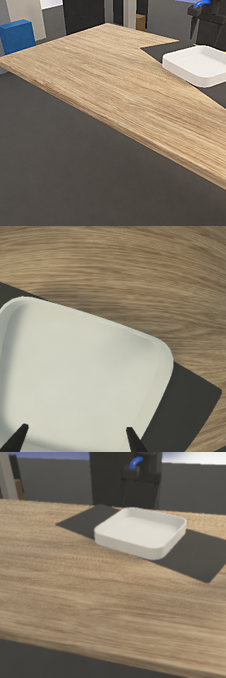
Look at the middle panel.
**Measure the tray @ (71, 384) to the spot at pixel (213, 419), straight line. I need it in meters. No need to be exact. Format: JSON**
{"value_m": 0.36}

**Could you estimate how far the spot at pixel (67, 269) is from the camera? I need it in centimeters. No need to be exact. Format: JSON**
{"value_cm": 22}

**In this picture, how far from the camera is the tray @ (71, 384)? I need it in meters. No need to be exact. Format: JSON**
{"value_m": 0.23}

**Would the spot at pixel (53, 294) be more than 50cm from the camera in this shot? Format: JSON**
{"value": false}

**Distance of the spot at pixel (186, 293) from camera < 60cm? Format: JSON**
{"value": true}

